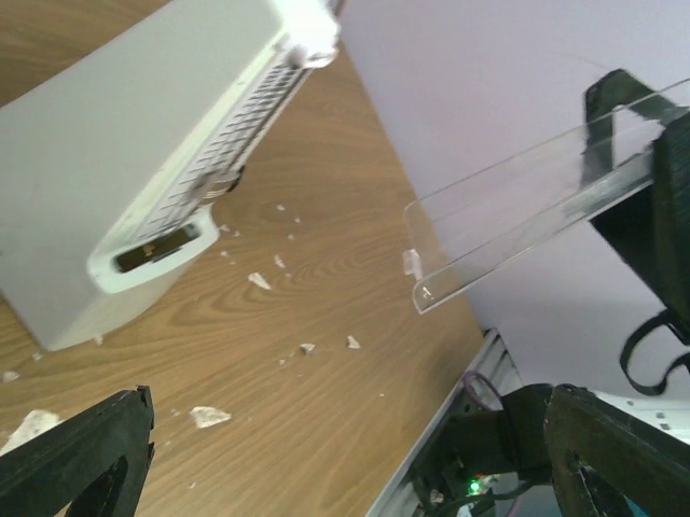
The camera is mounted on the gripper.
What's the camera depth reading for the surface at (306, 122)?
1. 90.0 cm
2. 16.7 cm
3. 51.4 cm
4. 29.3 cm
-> 3.
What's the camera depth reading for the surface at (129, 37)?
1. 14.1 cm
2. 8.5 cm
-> 1.
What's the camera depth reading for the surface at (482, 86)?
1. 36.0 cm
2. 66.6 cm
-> 2.
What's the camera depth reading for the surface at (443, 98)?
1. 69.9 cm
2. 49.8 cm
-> 1.
